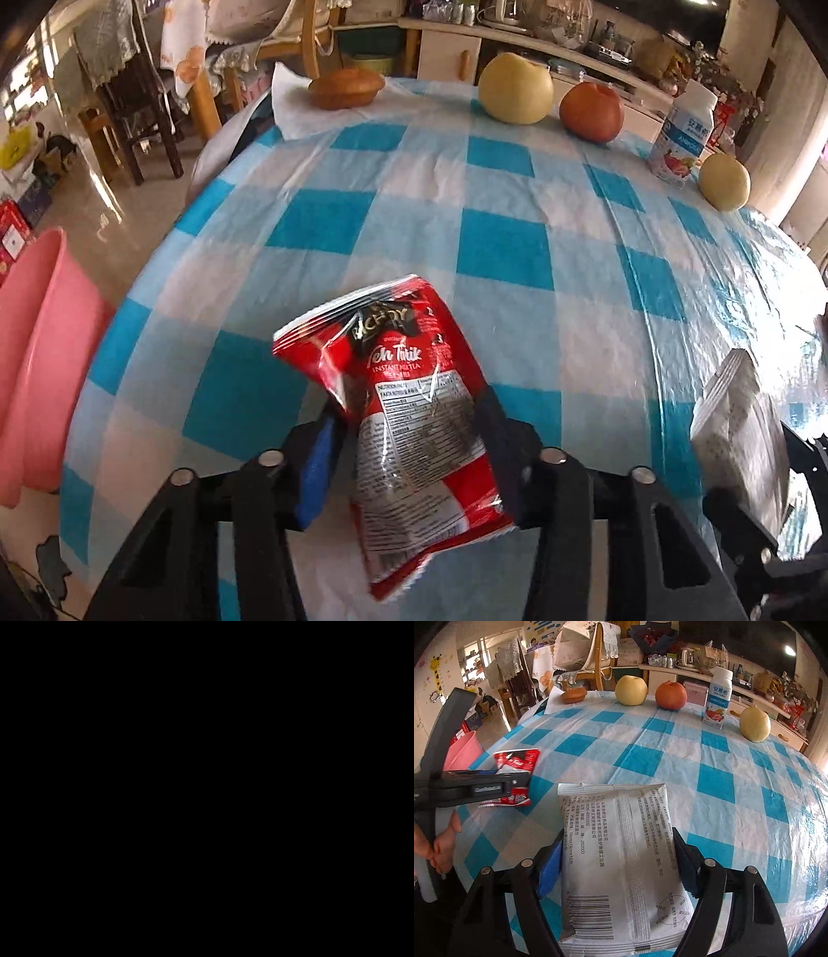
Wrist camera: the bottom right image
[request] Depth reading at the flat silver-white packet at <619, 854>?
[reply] about 96 mm
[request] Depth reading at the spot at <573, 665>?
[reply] about 1089 mm
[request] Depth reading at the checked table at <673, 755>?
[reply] about 215 mm
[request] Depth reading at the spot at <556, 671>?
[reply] about 1087 mm
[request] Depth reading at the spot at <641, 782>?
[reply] about 185 mm
